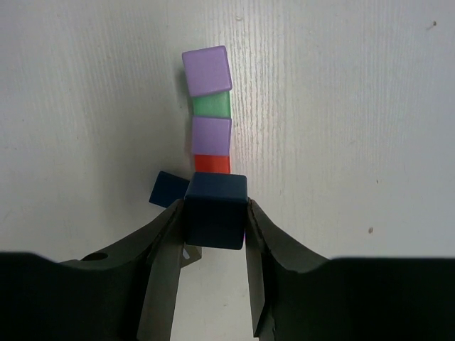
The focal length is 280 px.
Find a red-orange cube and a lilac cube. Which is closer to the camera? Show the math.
Red-orange cube: pixel (207, 163), depth ≈ 23.6 cm
Lilac cube: pixel (207, 72), depth ≈ 18.8 cm
Depths: 18.8 < 23.6
Closer to the camera: lilac cube
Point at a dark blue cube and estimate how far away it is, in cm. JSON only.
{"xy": [215, 197], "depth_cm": 13.2}
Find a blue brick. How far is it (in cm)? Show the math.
Location: (169, 188)
Edges: (163, 207), (174, 175)
Span in the image = sqrt((174 - 163)^2 + (207 - 175)^2) = 34 px
Actual span ≈ 3.1 cm
Depth = focal length * actual span / span in the image = 280 * 3.1 / 34 = 25.5 cm
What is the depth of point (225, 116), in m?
0.226
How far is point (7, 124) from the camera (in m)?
0.241
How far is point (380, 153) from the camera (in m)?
0.279
